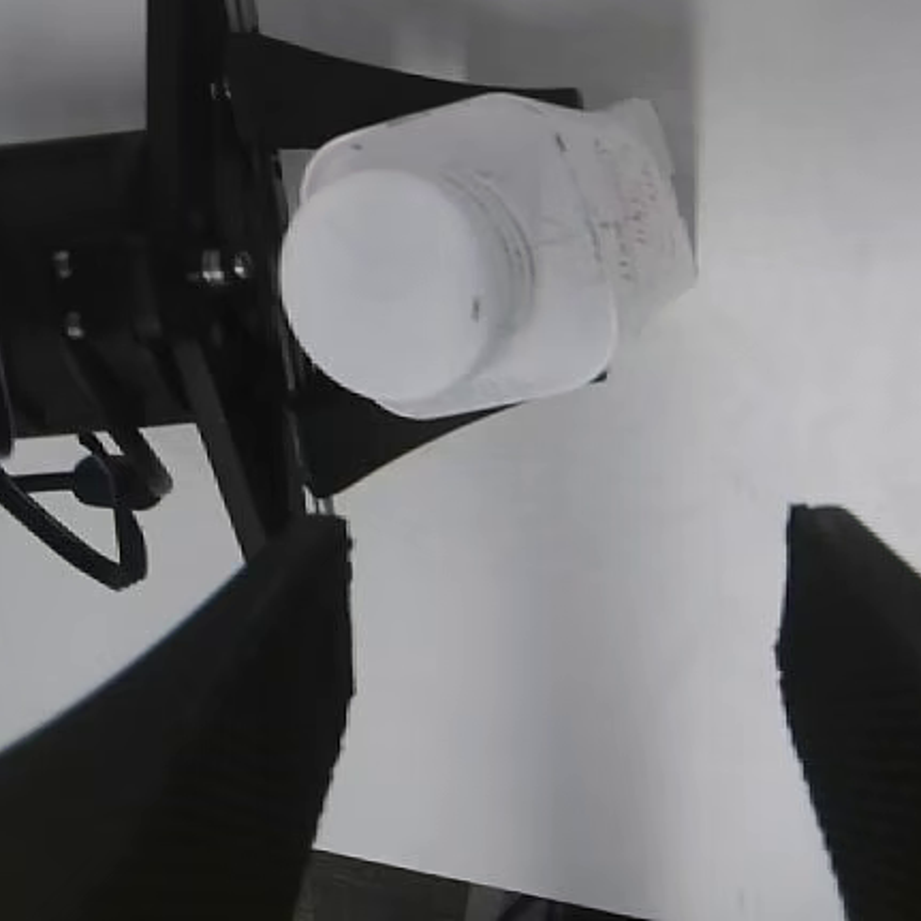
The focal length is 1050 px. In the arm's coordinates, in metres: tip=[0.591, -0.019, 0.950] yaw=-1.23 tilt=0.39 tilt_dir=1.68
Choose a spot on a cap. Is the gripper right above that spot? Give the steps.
Cap: pixel (396, 291)
Spot straight below the gripper: (803, 259)
Offset right in the picture ≈ -0.046 m
Offset up in the picture ≈ 0.020 m (measured parallel to the ground, though from here the point appears below the landing spot)
Picture right, in the arm's axes = (cos(yaw), sin(yaw)) = (cos(-1.23), sin(-1.23)) = (0.334, -0.942)
Picture up, in the arm's axes = (-sin(yaw), cos(yaw)) = (0.942, 0.334)
Move = offset right × picture right + offset up × picture up = -0.046 × (0.334, -0.942) + 0.020 × (0.942, 0.334) = (0.003, 0.050) m
New position = tip + move = (0.591, -0.019) + (0.003, 0.050) = (0.594, 0.031) m
Length of the move = √(0.003² + 0.050²) = 0.050 m
Lined up (within 0.02 m)? 0.050 ≥ 0.02, so no
